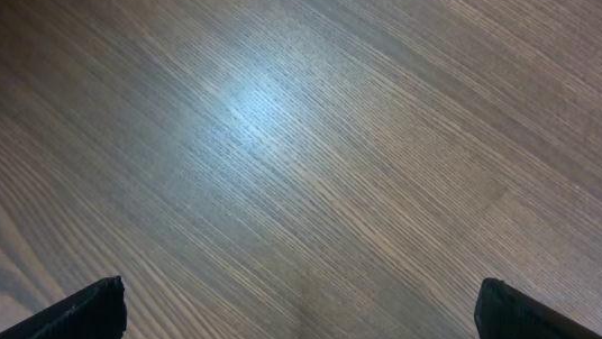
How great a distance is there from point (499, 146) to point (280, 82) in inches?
6.93

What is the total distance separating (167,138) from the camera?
0.291m

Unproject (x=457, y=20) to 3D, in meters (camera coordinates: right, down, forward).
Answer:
(0.125, -0.119, 0.288)

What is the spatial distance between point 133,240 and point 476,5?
33.0 centimetres

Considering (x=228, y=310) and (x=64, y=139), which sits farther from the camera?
(x=64, y=139)

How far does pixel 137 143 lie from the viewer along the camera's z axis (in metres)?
0.292

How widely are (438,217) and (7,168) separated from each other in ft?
1.138

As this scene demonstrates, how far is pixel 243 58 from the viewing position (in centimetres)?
29.5

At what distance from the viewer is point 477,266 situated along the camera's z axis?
26.7 centimetres

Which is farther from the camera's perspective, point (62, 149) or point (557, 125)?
point (62, 149)

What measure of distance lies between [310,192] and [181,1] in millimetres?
193

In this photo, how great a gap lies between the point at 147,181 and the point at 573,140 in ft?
1.080

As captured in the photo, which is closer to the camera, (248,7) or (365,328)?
(365,328)

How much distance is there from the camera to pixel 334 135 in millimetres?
284

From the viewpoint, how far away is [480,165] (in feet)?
0.901

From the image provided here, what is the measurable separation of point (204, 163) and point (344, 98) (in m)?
0.121

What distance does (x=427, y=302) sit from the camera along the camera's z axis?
0.875ft

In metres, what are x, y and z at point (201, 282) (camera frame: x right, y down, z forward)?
(-0.076, 0.086, 0.278)

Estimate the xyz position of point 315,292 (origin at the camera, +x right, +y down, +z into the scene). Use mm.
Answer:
(11, 92, 272)

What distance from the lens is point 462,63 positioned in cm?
28.4

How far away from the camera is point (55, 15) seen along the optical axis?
0.309 m
